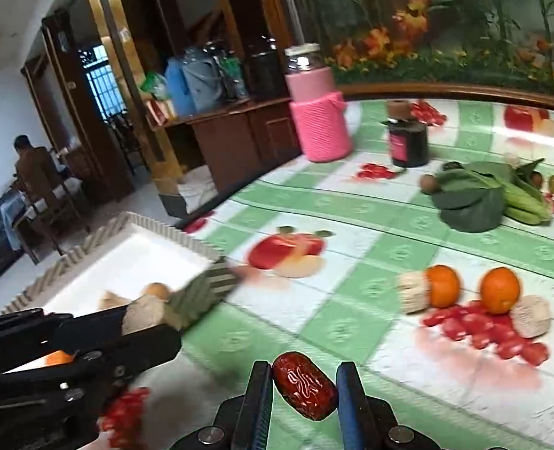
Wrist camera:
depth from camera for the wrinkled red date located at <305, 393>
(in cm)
10.0 centimeters
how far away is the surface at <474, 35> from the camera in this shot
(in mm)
908 millimeters
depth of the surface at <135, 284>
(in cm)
32.9 centimeters
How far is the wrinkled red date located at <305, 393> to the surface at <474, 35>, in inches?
52.1 inches
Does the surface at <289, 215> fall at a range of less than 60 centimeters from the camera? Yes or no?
Yes
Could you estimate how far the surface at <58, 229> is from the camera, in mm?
2988 millimeters
